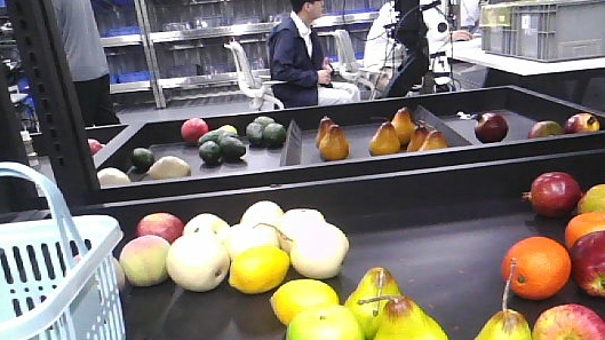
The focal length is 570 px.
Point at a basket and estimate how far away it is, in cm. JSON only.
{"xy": [41, 315], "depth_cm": 45.1}
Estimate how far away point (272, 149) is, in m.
1.595
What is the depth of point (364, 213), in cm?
104.3
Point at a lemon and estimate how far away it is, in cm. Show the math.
Location: (260, 267)
Endpoints: (230, 269), (287, 269)
Size in pixels = 287 − 230 = 57 px
Real size ≈ 7.8 cm
Distance from the camera = focal length × real size / size in pixels = 570 × 7.8 / 57 = 78.0 cm
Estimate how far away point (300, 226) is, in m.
0.849
